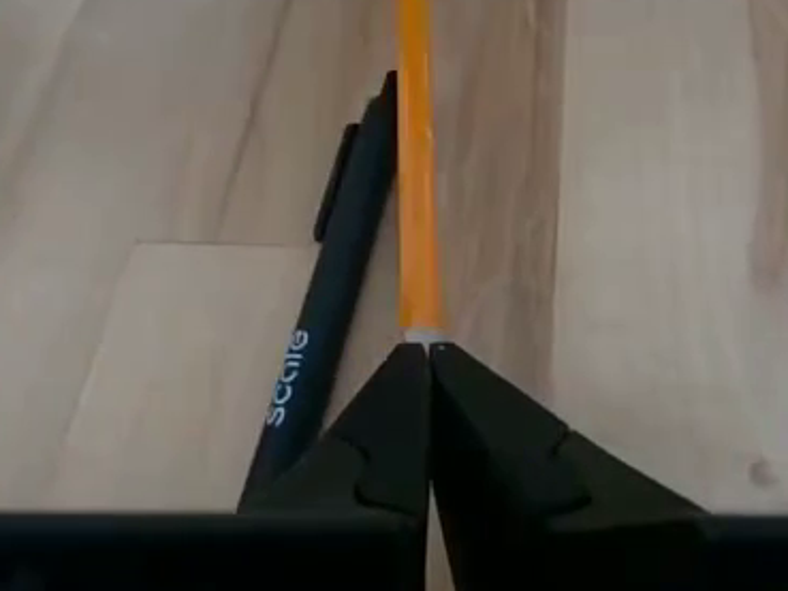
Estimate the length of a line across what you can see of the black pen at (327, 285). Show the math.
Real size ~ 1.0 cm
Edge pixels: (310, 280), (359, 294)
Size in the image = sqrt((359 - 310)**2 + (294 - 280)**2) = 51 px
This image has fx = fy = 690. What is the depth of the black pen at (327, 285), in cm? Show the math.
Distance from the camera = focal length * real size / size in the image = 690 * 1.0 / 51 = 13.5 cm
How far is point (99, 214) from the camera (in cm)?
16.4
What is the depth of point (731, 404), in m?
0.112
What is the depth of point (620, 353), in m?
0.120
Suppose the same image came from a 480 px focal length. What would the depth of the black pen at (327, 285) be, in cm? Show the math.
Distance from the camera = focal length * real size / size in the image = 480 * 1.0 / 51 = 9.4 cm
